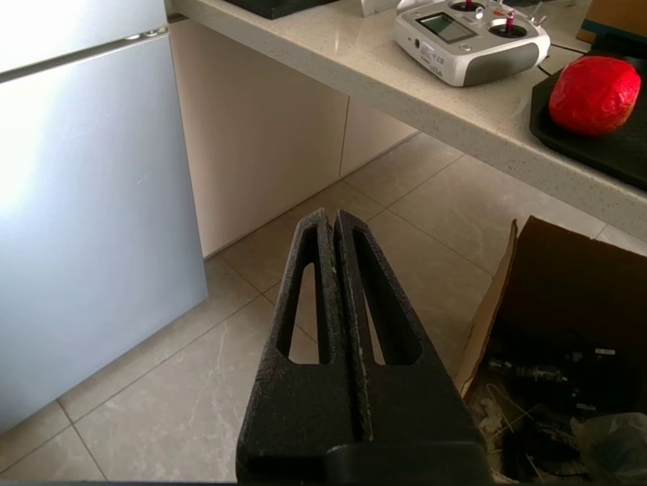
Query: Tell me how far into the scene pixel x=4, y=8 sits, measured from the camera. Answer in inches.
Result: Approximately 23.7 in.
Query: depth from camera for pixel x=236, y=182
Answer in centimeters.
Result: 127.3 cm, roughly.
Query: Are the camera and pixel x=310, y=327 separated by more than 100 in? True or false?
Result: False.
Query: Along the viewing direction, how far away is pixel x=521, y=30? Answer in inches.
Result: Close to 23.6 in.
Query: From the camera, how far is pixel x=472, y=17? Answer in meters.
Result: Approximately 0.627 m.
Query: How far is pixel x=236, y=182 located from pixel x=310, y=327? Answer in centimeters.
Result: 45.2 cm or so.
